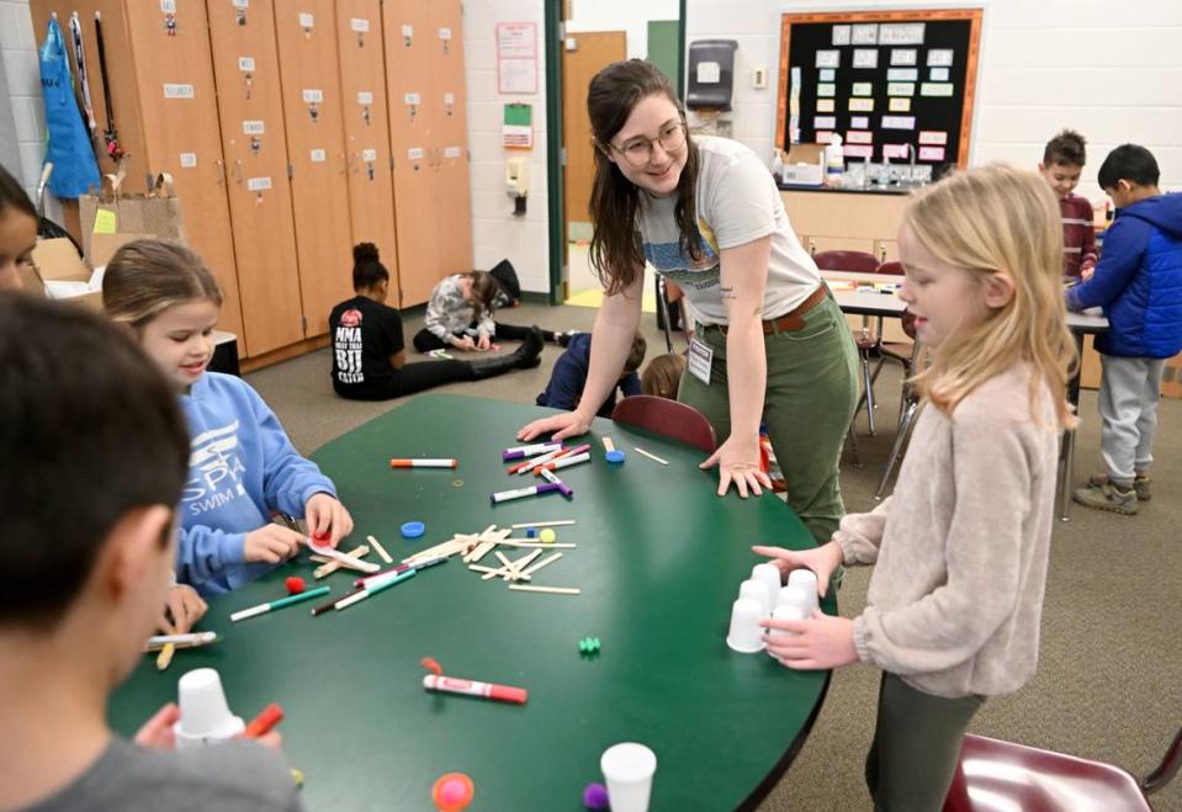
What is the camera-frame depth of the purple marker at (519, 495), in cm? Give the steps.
Edge pixels: (490, 499), (556, 486)
Actual span across the view ≈ 13.2 cm
Span in the image = √((556 - 490)² + (499 - 486)²) = 67 px
Focal length ≈ 880 px
Depth = focal length · actual span / span in the image = 880 · 13.2 / 67 = 173.4 cm
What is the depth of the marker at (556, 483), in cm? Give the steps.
Edge pixels: (540, 469), (573, 497)
Actual span across the view ≈ 8.8 cm
Span in the image = √((573 - 540)² + (497 - 469)²) = 43 px
Depth = focal length · actual span / span in the image = 880 · 8.8 / 43 = 180.1 cm
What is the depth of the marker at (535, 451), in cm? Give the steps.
Edge pixels: (501, 456), (561, 445)
Actual span across the view ≈ 13.1 cm
Span in the image = √((561 - 501)² + (456 - 445)²) = 61 px
Depth = focal length · actual span / span in the image = 880 · 13.1 / 61 = 189.0 cm
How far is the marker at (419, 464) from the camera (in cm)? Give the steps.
Edge pixels: (389, 463), (457, 463)
Actual span across the view ≈ 14.2 cm
Span in the image = 457 - 389 = 68 px
Depth = focal length · actual span / span in the image = 880 · 14.2 / 68 = 183.8 cm
